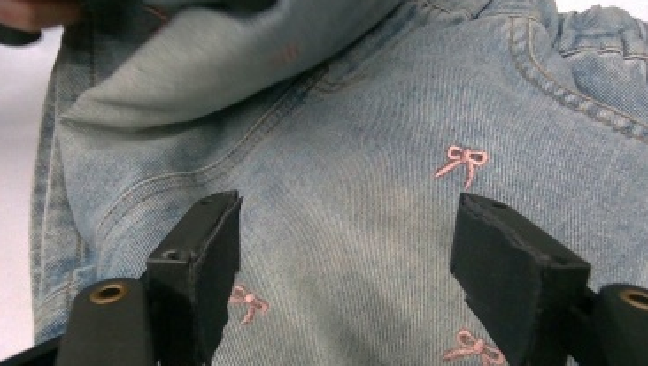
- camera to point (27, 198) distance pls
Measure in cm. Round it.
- About 20 centimetres from the camera.
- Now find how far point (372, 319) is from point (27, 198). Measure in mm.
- roughly 195 millimetres
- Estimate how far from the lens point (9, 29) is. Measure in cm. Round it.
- Looks like 18 centimetres.
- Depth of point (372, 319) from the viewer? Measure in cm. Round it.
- Approximately 13 centimetres.
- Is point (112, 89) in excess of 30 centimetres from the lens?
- No
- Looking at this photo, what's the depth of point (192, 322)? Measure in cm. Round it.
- I'd estimate 7 centimetres.
